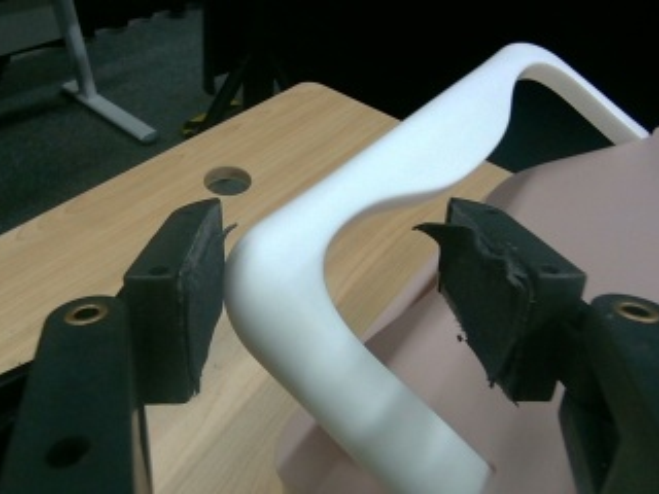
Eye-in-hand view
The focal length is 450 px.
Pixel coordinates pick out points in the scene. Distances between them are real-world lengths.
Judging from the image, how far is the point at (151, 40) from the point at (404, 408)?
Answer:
242.2 centimeters
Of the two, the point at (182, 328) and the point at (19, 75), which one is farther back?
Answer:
The point at (19, 75)
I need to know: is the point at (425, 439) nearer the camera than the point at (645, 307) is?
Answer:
No
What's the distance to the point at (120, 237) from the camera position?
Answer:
39.3 centimeters
